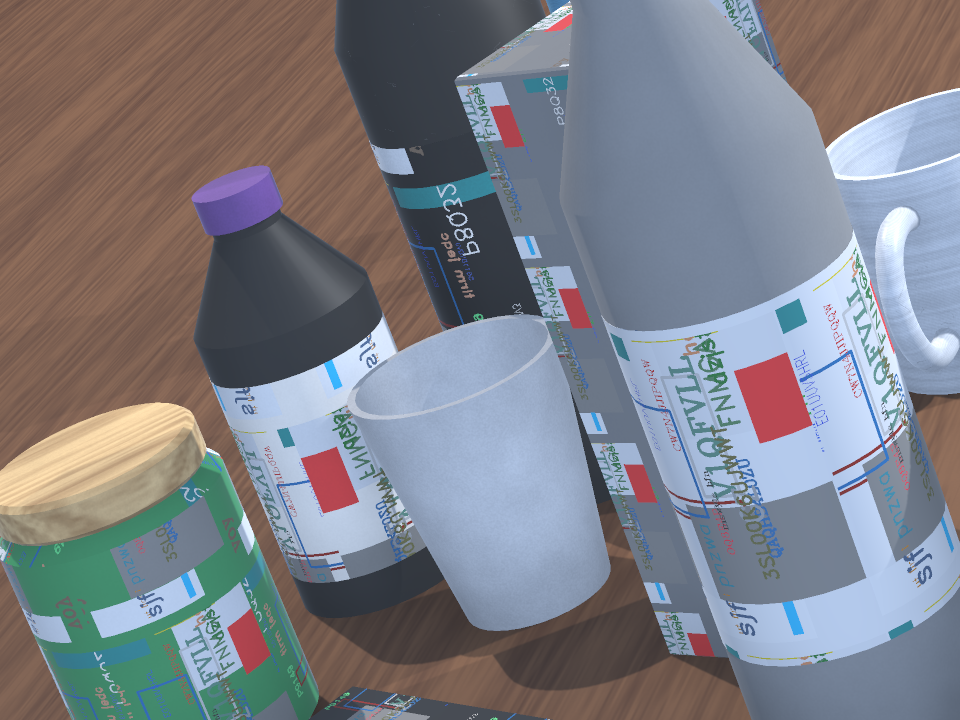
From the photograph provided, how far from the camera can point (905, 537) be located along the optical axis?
0.96 meters

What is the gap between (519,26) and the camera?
119.4 centimetres

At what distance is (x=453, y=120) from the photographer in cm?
119.1

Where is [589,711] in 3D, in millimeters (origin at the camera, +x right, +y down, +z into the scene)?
(35, 113, 1088)

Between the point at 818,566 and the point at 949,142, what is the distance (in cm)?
34.1

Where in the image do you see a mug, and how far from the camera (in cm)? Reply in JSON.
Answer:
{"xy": [910, 229], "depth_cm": 118.5}

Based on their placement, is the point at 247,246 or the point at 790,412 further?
the point at 247,246

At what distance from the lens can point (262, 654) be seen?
1.13m

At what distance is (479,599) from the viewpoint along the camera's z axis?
1165 millimetres

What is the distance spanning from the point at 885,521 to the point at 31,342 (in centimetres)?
80.4

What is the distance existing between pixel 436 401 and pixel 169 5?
115.3 cm

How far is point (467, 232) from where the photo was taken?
1.21m

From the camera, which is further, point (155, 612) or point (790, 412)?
point (155, 612)

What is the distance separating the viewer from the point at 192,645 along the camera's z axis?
3.642 ft

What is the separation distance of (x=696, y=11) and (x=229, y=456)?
0.54 metres

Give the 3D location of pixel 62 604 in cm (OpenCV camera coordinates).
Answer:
(-13.7, 8.0, 110.6)

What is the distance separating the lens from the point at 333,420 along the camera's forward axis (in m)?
1.20

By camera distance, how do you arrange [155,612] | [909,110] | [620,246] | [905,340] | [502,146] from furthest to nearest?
[909,110] → [905,340] → [155,612] → [502,146] → [620,246]

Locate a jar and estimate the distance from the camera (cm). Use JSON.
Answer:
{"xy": [147, 575], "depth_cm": 110.0}
